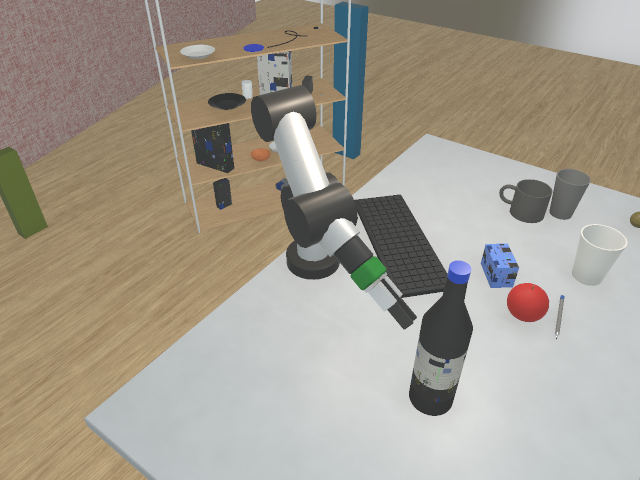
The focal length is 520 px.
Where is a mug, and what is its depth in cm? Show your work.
Location: (527, 204)
Edges: (516, 218), (529, 179)
Apparent size = sqrt((529 - 516)^2 + (218 - 179)^2) = 41 px
Physical size: about 10.9 cm
Depth = focal length * physical size / apparent size = 520 * 10.9 / 41 = 138.2 cm
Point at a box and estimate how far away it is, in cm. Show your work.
Location: (499, 266)
Edges: (500, 244), (500, 287)
Apparent size = 287 - 244 = 43 px
Physical size: about 9.4 cm
Depth = focal length * physical size / apparent size = 520 * 9.4 / 43 = 113.7 cm
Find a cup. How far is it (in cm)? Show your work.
Location: (568, 192)
Edges: (554, 216), (577, 170)
Apparent size = sqrt((577 - 554)^2 + (216 - 170)^2) = 51 px
Physical size: about 12.6 cm
Depth = focal length * physical size / apparent size = 520 * 12.6 / 51 = 128.5 cm
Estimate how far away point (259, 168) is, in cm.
268.3
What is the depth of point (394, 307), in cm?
89.8
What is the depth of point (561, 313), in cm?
104.5
